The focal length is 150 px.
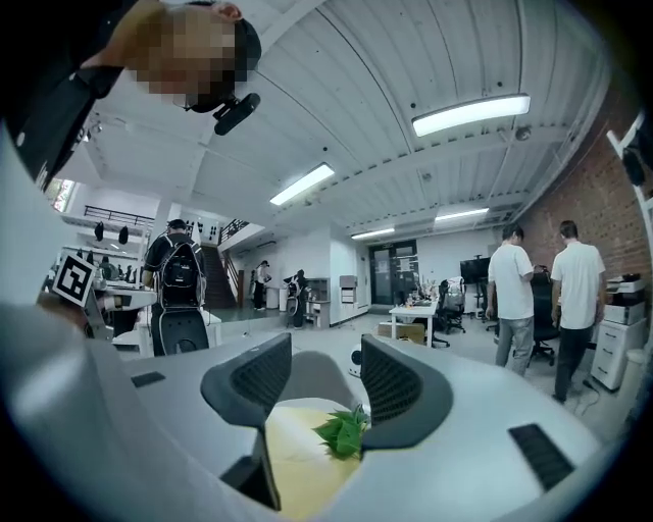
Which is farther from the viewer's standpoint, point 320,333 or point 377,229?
point 377,229

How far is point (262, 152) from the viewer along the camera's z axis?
5.968 feet

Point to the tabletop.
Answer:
(297,464)

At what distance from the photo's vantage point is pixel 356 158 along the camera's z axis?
6.492 feet

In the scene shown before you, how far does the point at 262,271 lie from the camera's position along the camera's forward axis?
16.231ft

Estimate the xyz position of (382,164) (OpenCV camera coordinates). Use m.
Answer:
(0.865, -1.438, 2.051)

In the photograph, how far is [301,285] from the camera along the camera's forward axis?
3.909 meters

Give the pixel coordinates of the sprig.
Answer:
[342,431]

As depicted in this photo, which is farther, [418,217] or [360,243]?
[360,243]

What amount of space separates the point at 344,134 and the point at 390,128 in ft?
1.834

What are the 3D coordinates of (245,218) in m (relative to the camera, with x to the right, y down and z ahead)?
(-1.956, -0.993, 3.472)

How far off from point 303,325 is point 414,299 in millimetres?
2865

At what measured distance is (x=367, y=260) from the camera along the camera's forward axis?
19.353 ft

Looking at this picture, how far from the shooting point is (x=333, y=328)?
3754 mm

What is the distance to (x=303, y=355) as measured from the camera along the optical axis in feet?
2.519

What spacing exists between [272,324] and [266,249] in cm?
332.4

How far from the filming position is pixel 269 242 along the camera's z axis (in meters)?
5.787

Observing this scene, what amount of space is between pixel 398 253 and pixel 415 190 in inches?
109.53

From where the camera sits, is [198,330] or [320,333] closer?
[198,330]
